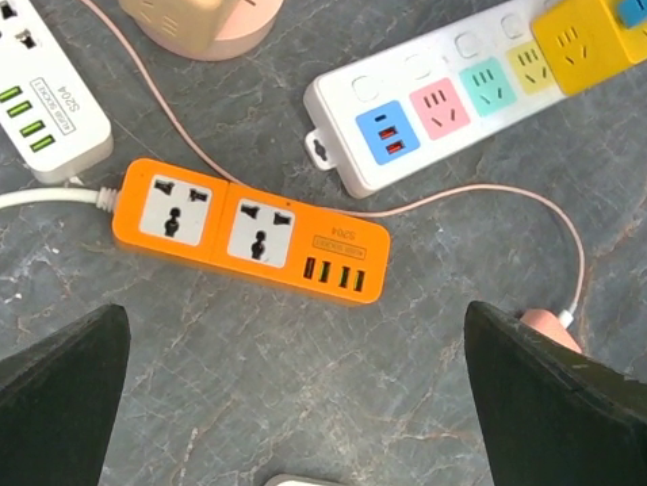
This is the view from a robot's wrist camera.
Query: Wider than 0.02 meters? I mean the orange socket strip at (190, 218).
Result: Yes.
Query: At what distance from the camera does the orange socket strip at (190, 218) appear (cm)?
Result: Approximately 32 centimeters.
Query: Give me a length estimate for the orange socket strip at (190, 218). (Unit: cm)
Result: Approximately 16 centimeters.
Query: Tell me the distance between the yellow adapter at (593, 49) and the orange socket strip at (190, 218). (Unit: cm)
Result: Approximately 28 centimeters.
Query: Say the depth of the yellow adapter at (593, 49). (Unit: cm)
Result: Approximately 37 centimeters.
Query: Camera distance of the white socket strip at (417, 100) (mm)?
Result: Approximately 375 millimeters.
